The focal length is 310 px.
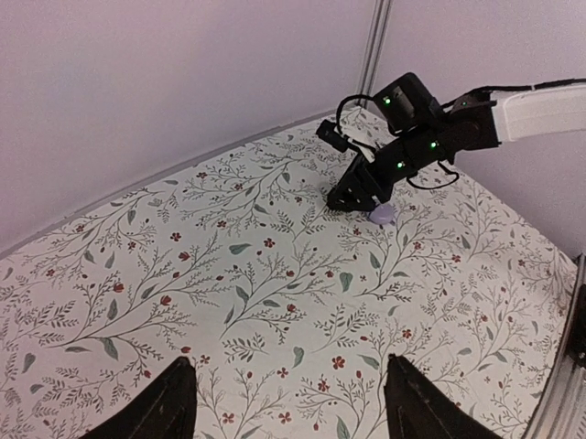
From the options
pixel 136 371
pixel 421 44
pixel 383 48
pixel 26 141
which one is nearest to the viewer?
pixel 136 371

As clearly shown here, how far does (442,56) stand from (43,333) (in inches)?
36.89

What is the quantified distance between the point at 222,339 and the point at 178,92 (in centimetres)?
40.1

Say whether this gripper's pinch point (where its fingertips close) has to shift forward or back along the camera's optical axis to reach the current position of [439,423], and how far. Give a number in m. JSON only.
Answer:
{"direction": "back", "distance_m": 0.039}

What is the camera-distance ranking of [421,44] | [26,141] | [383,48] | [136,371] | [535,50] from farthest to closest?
[383,48]
[421,44]
[535,50]
[26,141]
[136,371]

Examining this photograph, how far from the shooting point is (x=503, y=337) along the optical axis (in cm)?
37.5

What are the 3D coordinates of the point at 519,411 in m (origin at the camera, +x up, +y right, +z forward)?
(-0.272, 0.320, 0.294)

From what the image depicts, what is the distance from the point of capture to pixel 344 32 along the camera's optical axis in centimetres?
65.2

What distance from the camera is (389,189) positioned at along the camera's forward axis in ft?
1.469

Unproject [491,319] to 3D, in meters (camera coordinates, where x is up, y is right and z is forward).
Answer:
(-0.161, 0.310, 0.397)

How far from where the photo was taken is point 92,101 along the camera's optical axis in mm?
389

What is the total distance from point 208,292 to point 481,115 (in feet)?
1.349

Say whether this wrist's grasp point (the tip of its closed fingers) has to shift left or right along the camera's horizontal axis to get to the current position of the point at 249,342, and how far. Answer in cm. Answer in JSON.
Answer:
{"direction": "left", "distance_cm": 4.9}

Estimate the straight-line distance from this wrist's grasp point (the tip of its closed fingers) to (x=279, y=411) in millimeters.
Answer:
265

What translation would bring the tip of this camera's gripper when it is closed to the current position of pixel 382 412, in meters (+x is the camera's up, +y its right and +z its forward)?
(-0.177, 0.107, 0.211)

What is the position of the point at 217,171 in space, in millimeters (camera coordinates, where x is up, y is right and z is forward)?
(82, -134, 564)

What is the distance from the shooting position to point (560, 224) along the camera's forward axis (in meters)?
0.542

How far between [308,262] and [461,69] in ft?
1.900

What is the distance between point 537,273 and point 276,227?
0.506 meters

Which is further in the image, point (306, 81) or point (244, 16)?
point (306, 81)

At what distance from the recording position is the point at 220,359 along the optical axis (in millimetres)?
335

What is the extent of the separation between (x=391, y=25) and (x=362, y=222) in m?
0.556

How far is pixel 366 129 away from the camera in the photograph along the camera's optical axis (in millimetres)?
726

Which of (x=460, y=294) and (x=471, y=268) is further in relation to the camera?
(x=471, y=268)

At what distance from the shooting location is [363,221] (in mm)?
512

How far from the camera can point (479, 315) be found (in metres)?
0.403

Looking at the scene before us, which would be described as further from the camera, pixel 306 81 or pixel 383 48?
pixel 383 48
